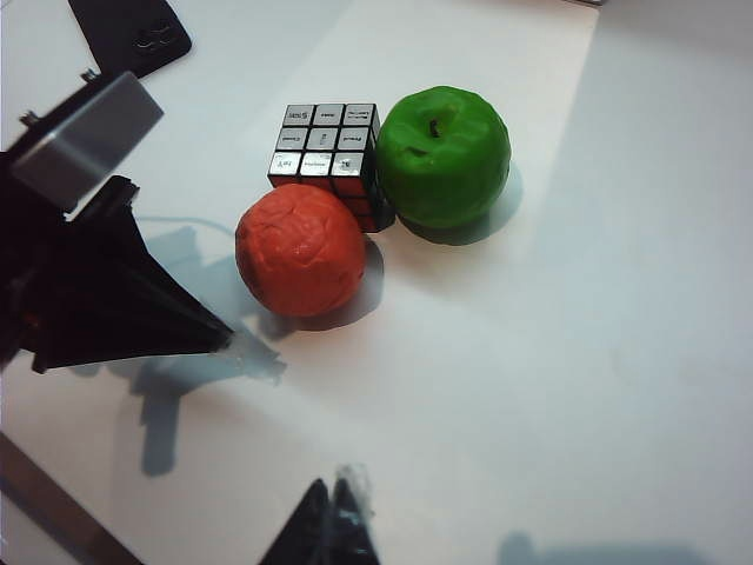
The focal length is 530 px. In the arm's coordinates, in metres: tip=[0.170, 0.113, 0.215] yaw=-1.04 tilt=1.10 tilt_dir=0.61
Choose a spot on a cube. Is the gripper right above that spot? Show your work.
Cube: at (325, 150)
Where the gripper would land: (426, 563)
Gap right in the picture ~ -0.049 m
Gap up in the picture ~ 0.209 m
Picture right, in the arm's axes = (cos(yaw), sin(yaw)) = (cos(-1.04), sin(-1.04)) = (0.506, -0.862)
Picture up, in the arm's axes = (-sin(yaw), cos(yaw)) = (0.862, 0.506)
Move = gap right * picture right + gap up * picture up = -0.049 * (0.506, -0.862) + 0.209 * (0.862, 0.506) = (0.155, 0.148) m
Target = tip + move = (0.170, 0.113) + (0.155, 0.148) = (0.325, 0.261) m
Distance to move = sqrt(0.155**2 + 0.148**2) = 0.214 m
Lined up (within 0.02 m)? 0.214 >= 0.02, so no
